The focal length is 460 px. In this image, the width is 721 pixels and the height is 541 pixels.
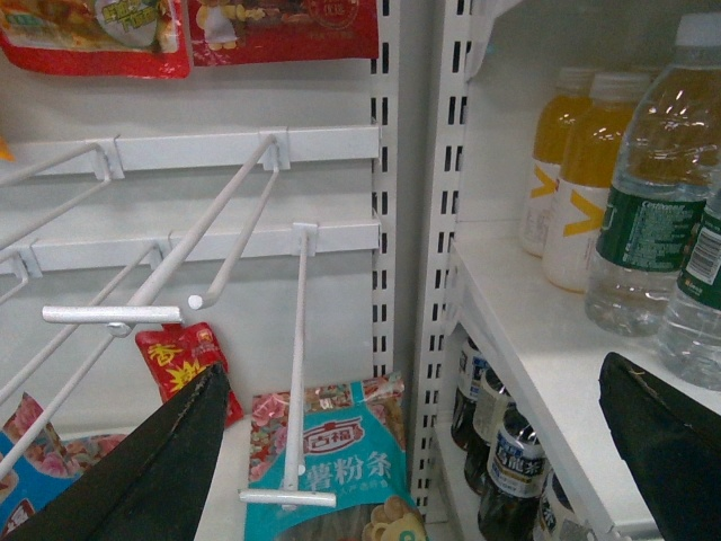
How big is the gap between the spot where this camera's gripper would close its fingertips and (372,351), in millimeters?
513

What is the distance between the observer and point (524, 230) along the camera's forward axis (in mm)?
490

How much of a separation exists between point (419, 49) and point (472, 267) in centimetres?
22.7

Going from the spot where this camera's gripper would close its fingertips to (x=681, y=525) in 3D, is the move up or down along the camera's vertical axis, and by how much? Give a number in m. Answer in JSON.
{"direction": "down", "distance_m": 0.021}

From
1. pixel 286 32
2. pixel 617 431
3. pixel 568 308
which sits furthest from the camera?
pixel 568 308

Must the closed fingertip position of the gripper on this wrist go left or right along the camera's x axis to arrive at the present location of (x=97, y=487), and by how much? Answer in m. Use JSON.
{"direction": "left", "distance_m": 0.048}

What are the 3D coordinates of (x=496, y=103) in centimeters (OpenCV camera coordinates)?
(12.7, -18.2, 45.8)

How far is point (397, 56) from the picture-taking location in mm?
436

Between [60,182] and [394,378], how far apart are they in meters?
0.444

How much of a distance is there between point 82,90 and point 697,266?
50.2 cm

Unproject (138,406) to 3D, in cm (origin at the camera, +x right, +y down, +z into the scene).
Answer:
(-30.5, 16.4, 58.8)

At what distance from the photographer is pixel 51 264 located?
1.478ft

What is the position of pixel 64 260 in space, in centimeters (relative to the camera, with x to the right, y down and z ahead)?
(-30.7, -2.1, 45.0)

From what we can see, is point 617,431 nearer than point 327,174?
Yes

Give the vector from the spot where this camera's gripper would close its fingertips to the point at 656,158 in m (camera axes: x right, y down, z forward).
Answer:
(0.184, -0.106, 0.203)

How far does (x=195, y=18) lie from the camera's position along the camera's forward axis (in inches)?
13.92

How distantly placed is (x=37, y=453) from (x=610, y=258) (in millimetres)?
474

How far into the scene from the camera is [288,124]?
0.433 m

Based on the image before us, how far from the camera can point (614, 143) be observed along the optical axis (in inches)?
13.95

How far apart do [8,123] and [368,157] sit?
0.323 metres

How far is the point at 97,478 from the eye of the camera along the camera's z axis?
0.220 feet

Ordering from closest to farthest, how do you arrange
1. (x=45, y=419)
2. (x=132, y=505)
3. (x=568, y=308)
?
(x=132, y=505)
(x=45, y=419)
(x=568, y=308)

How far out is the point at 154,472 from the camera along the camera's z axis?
0.070 metres

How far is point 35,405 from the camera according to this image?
389mm

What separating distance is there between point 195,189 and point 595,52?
41.7 cm

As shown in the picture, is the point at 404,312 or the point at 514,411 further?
the point at 404,312

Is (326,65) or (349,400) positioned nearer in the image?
(326,65)
